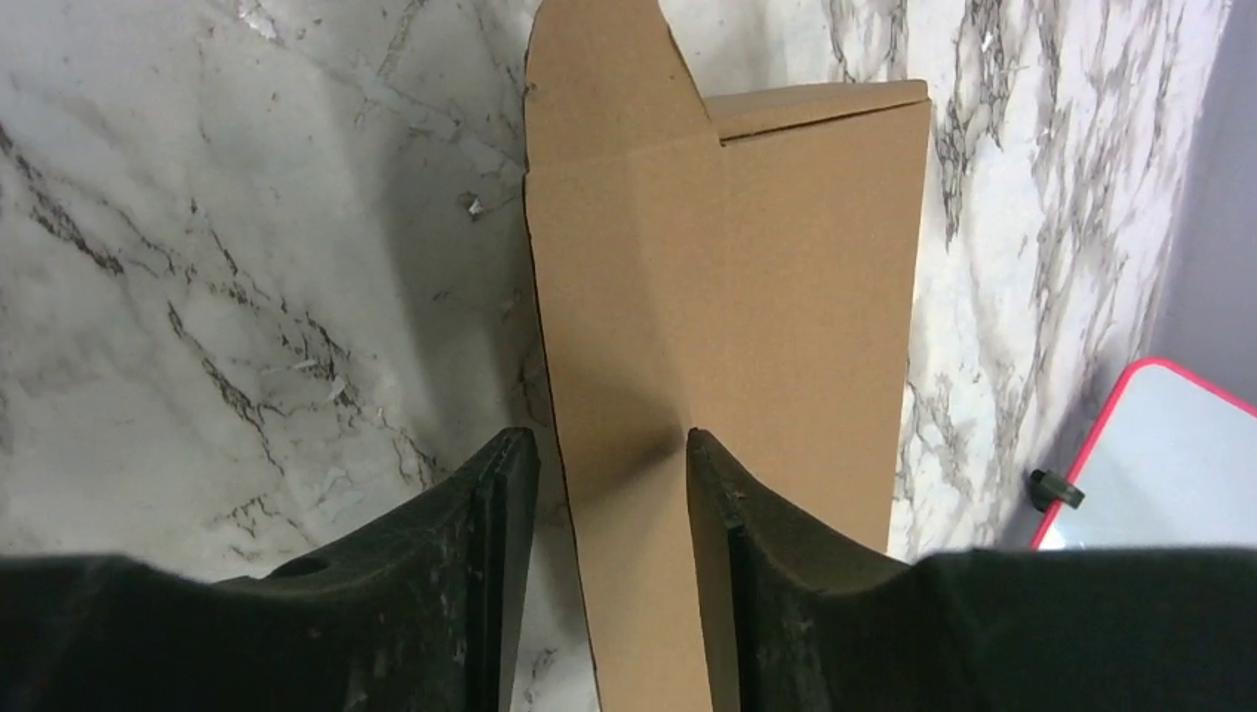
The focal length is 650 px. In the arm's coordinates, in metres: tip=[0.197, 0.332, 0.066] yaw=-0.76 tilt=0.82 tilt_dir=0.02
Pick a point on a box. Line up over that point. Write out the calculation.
Box: at (722, 211)
Going straight down, the gripper lands at: (609, 441)
Gap right in the image ≈ 0.027 m
Gap up in the image ≈ 0.051 m
Image right, in the arm's axes = (cos(yaw), sin(yaw)) = (cos(-0.76), sin(-0.76)) = (0.725, -0.689)
Image up, in the arm's axes = (-sin(yaw), cos(yaw)) = (0.689, 0.725)
Move = gap right × image right + gap up × image up = 0.027 × (0.725, -0.689) + 0.051 × (0.689, 0.725) = (0.055, 0.018) m
Target = tip + move = (0.197, 0.332) + (0.055, 0.018) = (0.252, 0.350) m
Length of the move = √(0.055² + 0.018²) = 0.058 m
Lined up before the move (within 0.02 m)? 0.058 ≥ 0.02, so no
